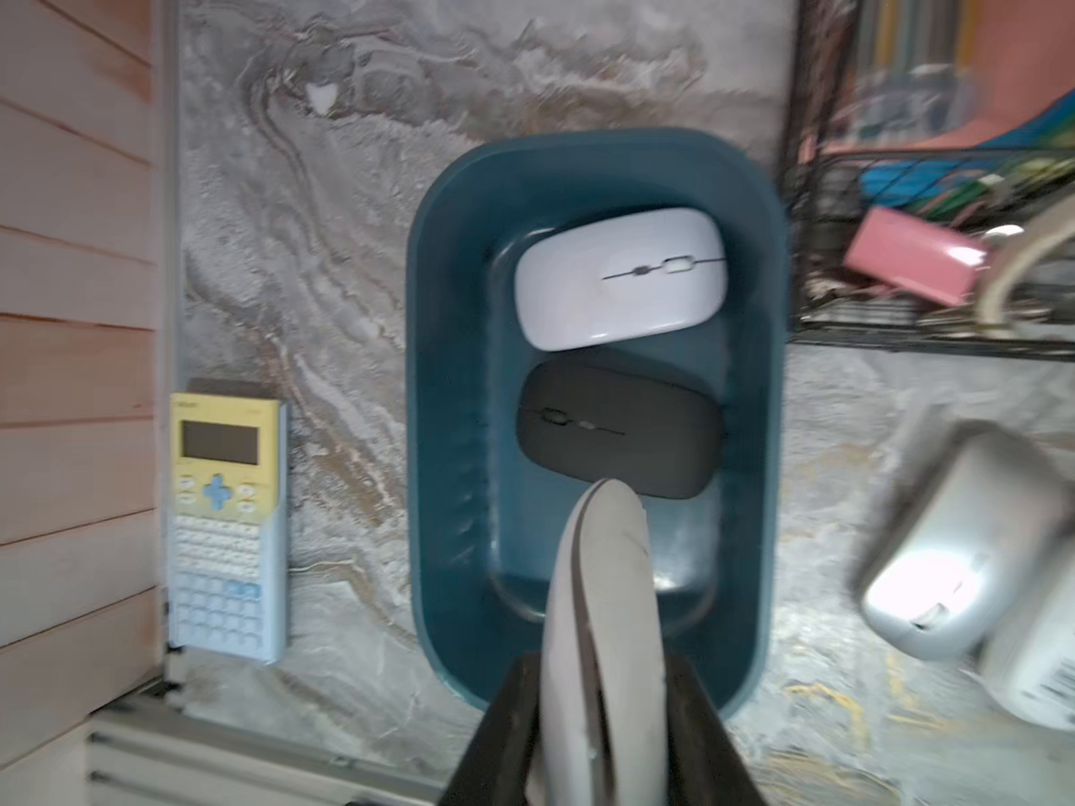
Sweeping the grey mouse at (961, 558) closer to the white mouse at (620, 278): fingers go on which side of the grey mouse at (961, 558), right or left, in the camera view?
right
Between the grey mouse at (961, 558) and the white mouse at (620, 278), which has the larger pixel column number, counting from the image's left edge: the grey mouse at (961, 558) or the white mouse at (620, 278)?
the grey mouse
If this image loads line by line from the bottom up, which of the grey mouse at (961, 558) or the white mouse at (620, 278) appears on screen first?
the grey mouse
